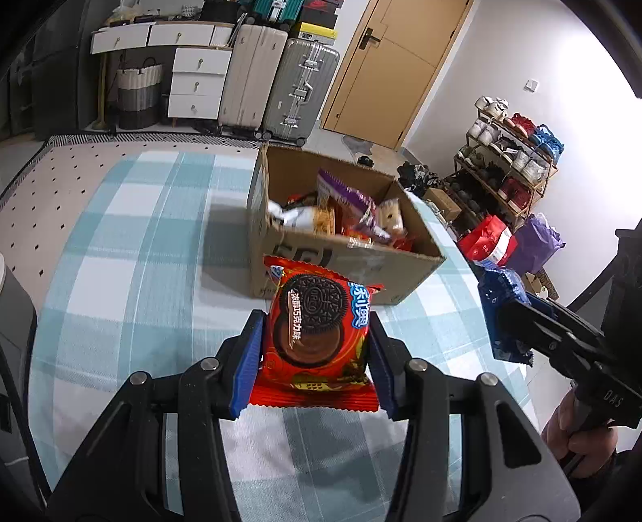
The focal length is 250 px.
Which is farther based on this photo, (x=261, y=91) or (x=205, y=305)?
(x=261, y=91)

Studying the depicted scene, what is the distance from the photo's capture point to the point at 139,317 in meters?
0.19

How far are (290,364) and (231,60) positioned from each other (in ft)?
5.17

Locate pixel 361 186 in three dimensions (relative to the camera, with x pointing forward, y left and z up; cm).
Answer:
(34.3, -5.8, 10.6)

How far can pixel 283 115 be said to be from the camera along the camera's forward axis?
4.503 feet

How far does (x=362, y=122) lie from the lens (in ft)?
6.69

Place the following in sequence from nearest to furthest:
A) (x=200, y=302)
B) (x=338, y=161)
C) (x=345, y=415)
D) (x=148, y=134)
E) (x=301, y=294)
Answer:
(x=301, y=294) < (x=345, y=415) < (x=200, y=302) < (x=338, y=161) < (x=148, y=134)

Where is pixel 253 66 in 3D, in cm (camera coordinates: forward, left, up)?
(107.8, 38.4, 112.1)

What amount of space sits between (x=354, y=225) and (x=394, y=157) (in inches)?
88.62

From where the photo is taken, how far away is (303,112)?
4.566 ft

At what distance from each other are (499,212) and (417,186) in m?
0.62

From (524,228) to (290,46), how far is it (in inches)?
67.17

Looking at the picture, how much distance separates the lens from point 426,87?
5.944 ft

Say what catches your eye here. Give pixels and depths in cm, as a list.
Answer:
- red Oreo packet [317, 326]: 10.8 cm
- worktop [119, 282]: 20.1 cm
- open cardboard box [361, 266]: 23.5 cm

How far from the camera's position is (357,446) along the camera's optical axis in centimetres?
18.6

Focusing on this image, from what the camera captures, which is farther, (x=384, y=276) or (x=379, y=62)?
(x=379, y=62)

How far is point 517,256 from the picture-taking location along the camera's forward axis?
1085 millimetres

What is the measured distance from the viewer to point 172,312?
0.21 meters
